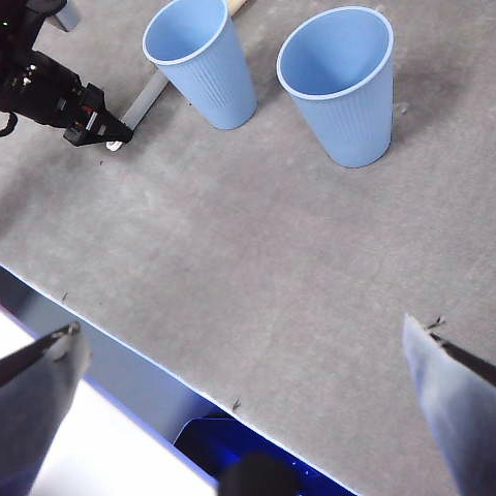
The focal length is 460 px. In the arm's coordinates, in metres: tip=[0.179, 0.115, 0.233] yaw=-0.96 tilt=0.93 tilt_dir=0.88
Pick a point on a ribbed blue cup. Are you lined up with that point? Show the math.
Ribbed blue cup: pixel (190, 38)
Spot straight below the gripper: (355, 438)
Offset right in the image ≈ -0.108 m
Offset up in the image ≈ 0.344 m
Image right, in the arm's axes = (cos(yaw), sin(yaw)) = (cos(-0.96), sin(-0.96)) = (0.574, -0.819)
Image up, in the arm's axes = (-sin(yaw), cos(yaw)) = (0.819, 0.574)
Move = offset right × image right + offset up × image up = -0.108 × (0.574, -0.819) + 0.344 × (0.819, 0.574) = (0.220, 0.286) m
Target = tip + move = (0.179, 0.115) + (0.220, 0.286) = (0.399, 0.401) m
Length of the move = √(0.220² + 0.286²) = 0.361 m
Lined up (within 0.02 m)? 0.361 ≥ 0.02, so no
